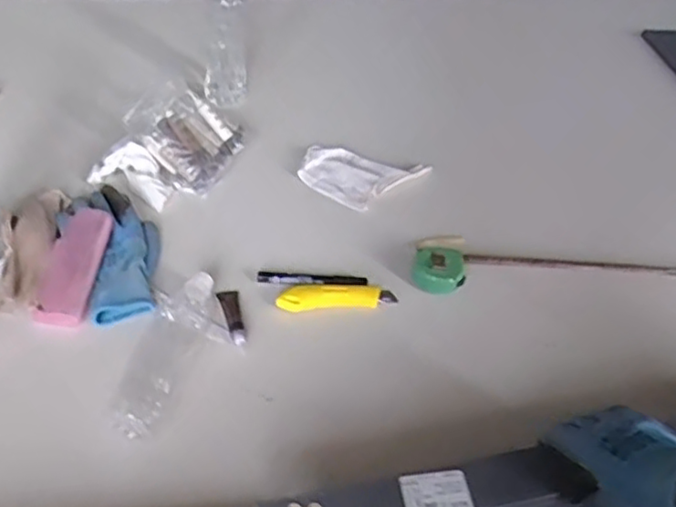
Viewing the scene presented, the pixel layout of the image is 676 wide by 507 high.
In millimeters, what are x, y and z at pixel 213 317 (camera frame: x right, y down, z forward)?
(-151, 78, 823)

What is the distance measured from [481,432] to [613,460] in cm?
13.9

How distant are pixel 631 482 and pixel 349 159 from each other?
630 mm

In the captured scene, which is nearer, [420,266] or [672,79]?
[420,266]

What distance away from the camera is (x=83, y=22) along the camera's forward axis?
4.167 ft

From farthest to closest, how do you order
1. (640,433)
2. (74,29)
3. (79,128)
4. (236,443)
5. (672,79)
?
(672,79) > (74,29) > (79,128) > (236,443) > (640,433)

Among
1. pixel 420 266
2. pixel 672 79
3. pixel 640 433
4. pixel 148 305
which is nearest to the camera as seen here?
pixel 640 433

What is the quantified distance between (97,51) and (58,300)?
0.58 meters

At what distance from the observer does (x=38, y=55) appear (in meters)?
1.19

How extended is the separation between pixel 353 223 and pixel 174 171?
0.27 metres

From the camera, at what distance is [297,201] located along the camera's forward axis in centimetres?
102.5

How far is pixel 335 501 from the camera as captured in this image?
0.61 metres

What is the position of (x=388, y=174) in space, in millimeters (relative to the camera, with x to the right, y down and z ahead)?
(77, -122, 1049)

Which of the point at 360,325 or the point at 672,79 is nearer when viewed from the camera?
the point at 360,325

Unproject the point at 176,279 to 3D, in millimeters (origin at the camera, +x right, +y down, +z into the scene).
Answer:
(-212, 34, 889)

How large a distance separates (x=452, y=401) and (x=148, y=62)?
798 mm

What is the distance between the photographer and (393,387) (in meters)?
0.77

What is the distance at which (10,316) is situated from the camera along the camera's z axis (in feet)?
2.57

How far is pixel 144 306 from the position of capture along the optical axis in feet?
2.66

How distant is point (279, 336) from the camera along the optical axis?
2.653ft

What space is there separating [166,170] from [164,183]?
0.79 inches

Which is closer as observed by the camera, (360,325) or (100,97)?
(360,325)

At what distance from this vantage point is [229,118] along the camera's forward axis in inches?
41.62
